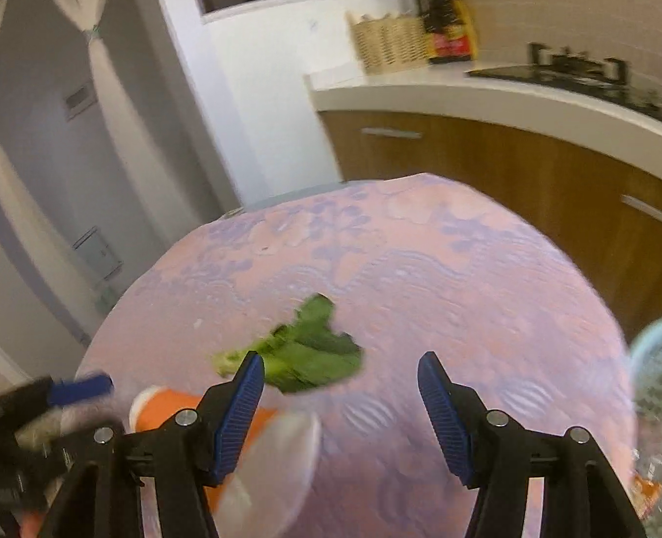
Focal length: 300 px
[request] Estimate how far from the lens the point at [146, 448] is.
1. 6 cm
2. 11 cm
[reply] 1
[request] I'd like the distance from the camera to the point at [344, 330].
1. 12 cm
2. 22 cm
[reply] 2
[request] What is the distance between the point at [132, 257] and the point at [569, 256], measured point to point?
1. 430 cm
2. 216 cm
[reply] 2
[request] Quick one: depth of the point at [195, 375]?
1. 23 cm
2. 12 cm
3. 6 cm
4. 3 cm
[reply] 1
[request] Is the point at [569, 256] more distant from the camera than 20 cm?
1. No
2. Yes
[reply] 2
